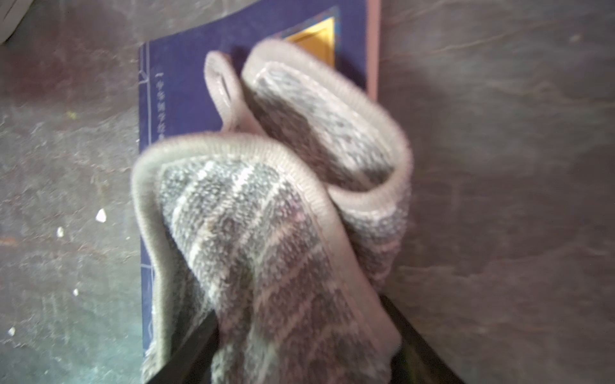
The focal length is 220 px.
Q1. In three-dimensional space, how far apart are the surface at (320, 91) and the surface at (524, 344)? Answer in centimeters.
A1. around 11.7 centimeters

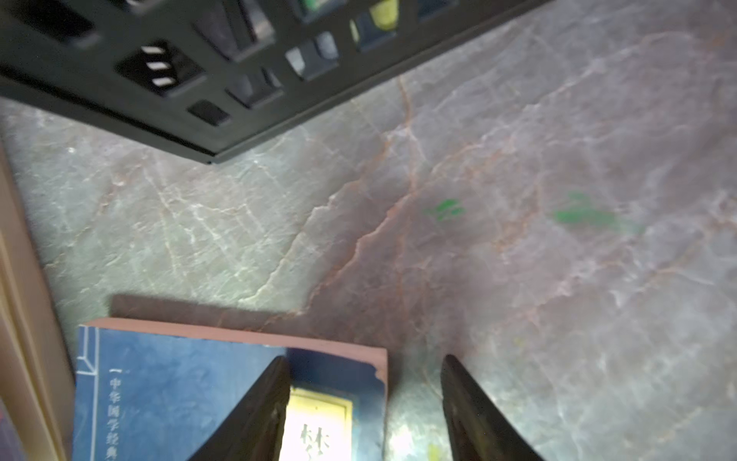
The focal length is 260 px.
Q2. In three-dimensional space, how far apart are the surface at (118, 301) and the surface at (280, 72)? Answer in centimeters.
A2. around 12.2 centimeters

